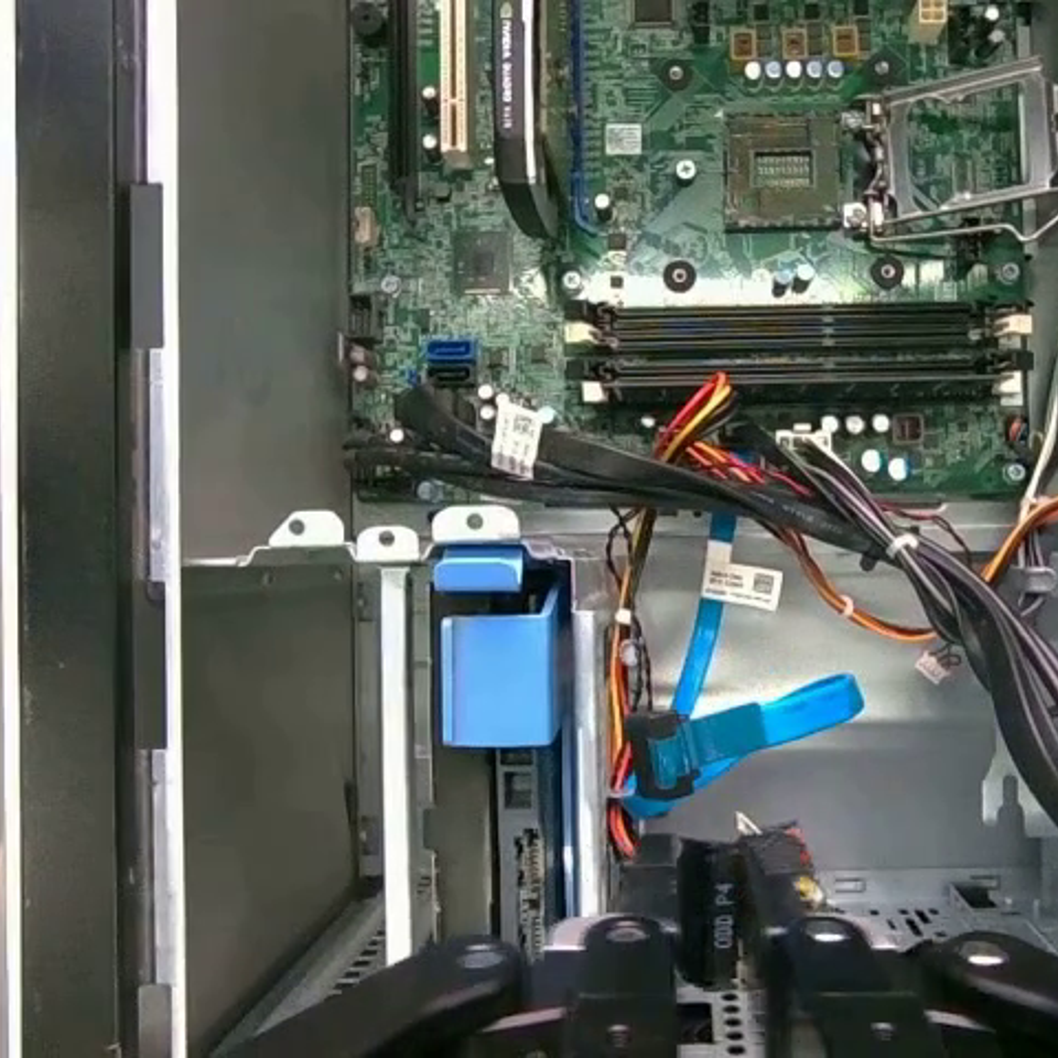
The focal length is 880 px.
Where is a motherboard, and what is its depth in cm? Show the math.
Pixel: (622, 199)
Edge pixels: (352, 234), (1026, 252)
Apparent span = √((1026 − 352)² + (252 − 234)²) = 674 px
True span ≈ 24.3 cm
Distance from the camera = focal length × true span ÷ apparent span = 880 × 24.3 ÷ 674 = 31.7 cm
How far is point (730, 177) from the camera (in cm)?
31.6
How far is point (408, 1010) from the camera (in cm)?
9.5
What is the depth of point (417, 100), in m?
0.32
